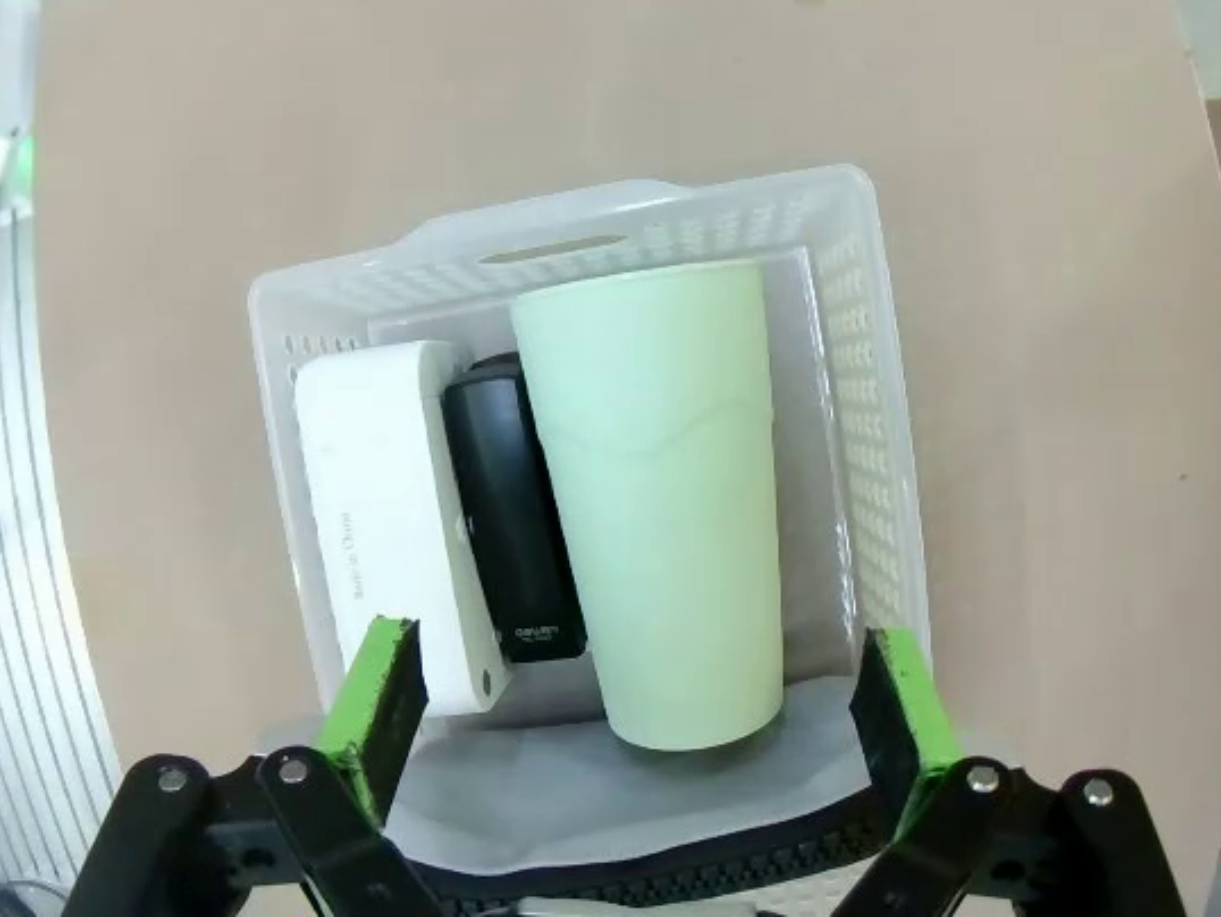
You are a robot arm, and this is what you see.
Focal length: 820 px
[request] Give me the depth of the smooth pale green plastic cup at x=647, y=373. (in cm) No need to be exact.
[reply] About 23 cm.
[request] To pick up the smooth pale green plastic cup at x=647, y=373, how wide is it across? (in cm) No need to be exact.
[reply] About 7 cm.
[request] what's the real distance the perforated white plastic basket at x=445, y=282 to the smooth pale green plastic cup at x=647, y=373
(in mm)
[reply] About 95 mm.
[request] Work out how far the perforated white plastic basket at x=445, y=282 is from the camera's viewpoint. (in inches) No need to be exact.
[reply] About 11 in.
